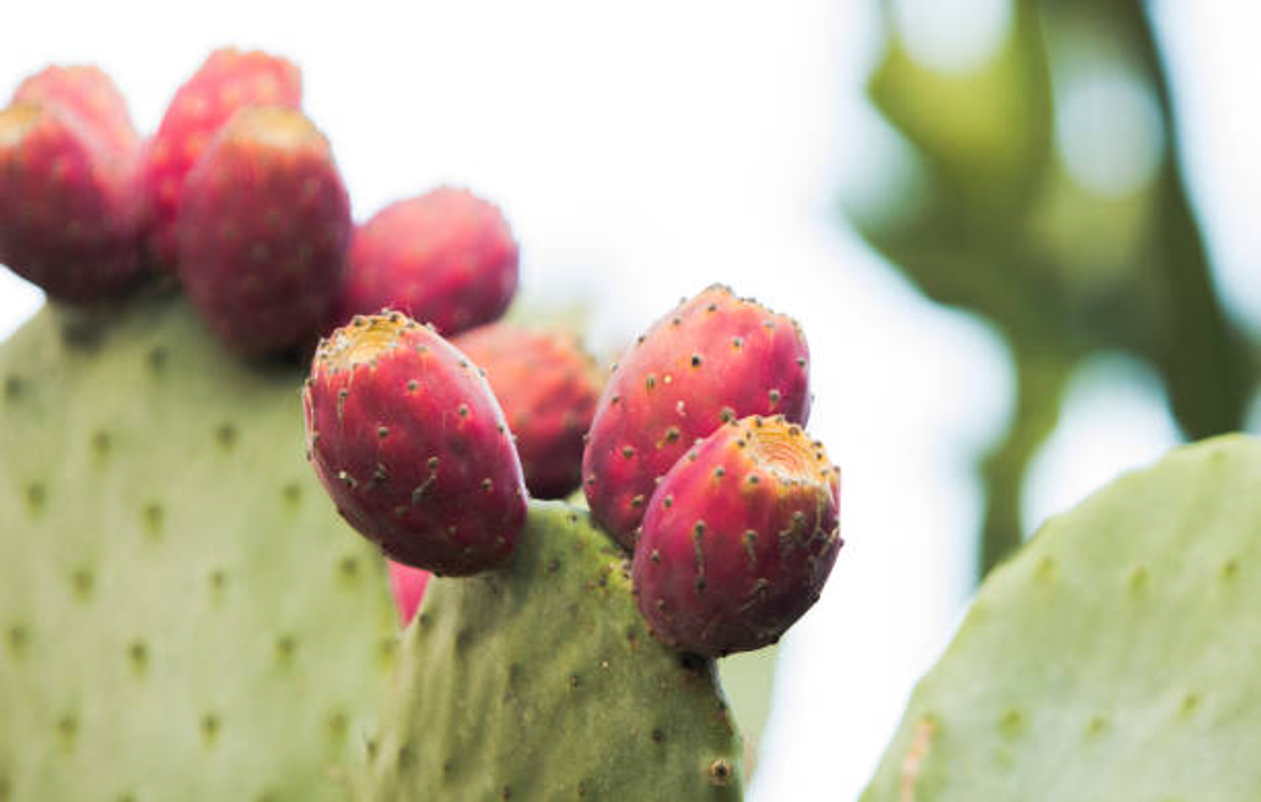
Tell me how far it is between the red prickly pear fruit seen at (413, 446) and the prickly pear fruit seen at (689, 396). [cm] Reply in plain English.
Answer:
The red prickly pear fruit seen at (413, 446) and the prickly pear fruit seen at (689, 396) sit about 7.1 cm from each other.
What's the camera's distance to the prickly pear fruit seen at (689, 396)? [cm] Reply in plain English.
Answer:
In this image, the depth of the prickly pear fruit seen at (689, 396) is roughly 66.3 cm.
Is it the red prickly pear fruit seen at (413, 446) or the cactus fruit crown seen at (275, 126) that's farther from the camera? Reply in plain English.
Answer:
Of the red prickly pear fruit seen at (413, 446) and the cactus fruit crown seen at (275, 126), the one sitting further away is the cactus fruit crown.
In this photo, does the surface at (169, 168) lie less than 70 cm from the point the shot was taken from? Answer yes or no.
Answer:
no
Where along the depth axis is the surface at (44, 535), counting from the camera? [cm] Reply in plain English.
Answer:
The surface at (44, 535) has a depth from the camera of 86.8 cm.
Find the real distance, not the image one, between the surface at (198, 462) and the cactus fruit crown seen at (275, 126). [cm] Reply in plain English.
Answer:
Taking depth into account, the surface at (198, 462) and the cactus fruit crown seen at (275, 126) are 12.0 cm apart.
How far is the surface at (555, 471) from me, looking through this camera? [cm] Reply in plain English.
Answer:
The depth of the surface at (555, 471) is 81.4 cm.
